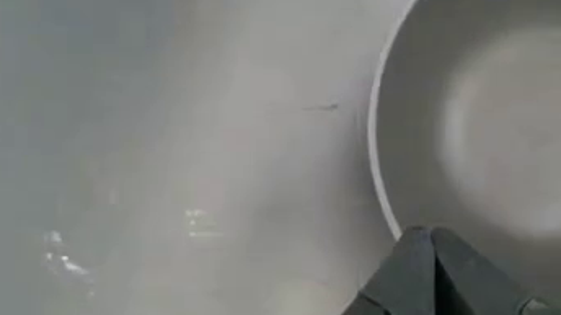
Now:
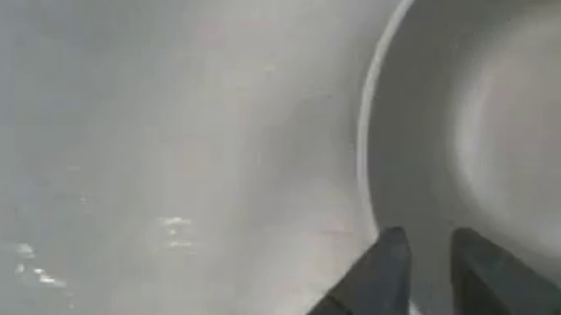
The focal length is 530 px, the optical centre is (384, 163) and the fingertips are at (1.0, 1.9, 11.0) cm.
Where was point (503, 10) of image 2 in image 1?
[479, 33]
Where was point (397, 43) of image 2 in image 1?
[394, 56]
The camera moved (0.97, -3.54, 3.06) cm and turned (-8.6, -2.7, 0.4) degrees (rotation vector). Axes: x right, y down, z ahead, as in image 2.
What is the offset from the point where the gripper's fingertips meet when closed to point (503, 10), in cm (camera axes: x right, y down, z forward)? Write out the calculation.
Same point in image 1: (479, 33)
Lens distortion: small
Without the rotation = (479, 33) rotated by (8.6, 2.7, -0.4) degrees = (509, -58)
Disparity in y = -58 - 10 = -68 px
Pixels from centre = -58 - 163 = -221 px
Depth = (focal length * move down - pixels from centre * move ahead) / disparity = (530 * (-3.54) - (-221) * 3.06) / (-68) = (-1876.2 - (-676.26)) / (-68) = -1199.94 / (-68) = 17.6 cm
Right of the camera = (x - centre x) * depth / focal length = (503 - 384) * 17.6 / 530 = 4.0 cm
Down from the camera = (y - centre y) * depth / focal length = (10 - 163) * 17.6 / 530 = -5.1 cm
Offset = (right, down, depth) - fingertips = (4.0, -5.1, 17.6) - (1.0, 1.9, 11.0) = (3.0, -7.0, 6.6) cm
Would the fingertips close on that exact spot? no
